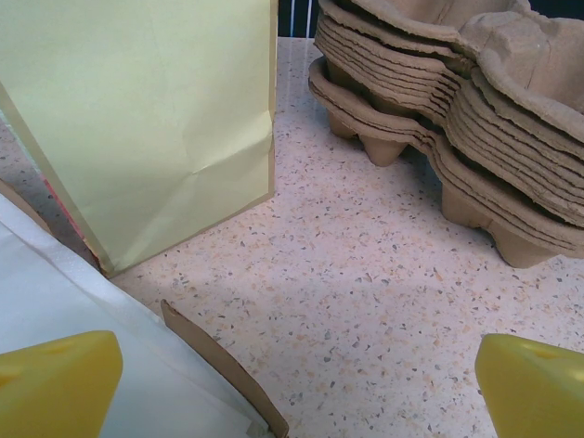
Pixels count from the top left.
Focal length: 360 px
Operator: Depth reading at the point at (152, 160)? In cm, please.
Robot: Approximately 15.6 centimeters
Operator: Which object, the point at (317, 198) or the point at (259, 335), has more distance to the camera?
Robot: The point at (317, 198)
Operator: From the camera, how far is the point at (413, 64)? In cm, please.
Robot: Approximately 19.1 centimeters
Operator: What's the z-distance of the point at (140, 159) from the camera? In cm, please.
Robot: Approximately 15.2 centimeters
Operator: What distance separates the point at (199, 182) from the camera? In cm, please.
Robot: Approximately 18.1 centimeters
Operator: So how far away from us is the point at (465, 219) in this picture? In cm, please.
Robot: Approximately 22.0 centimeters
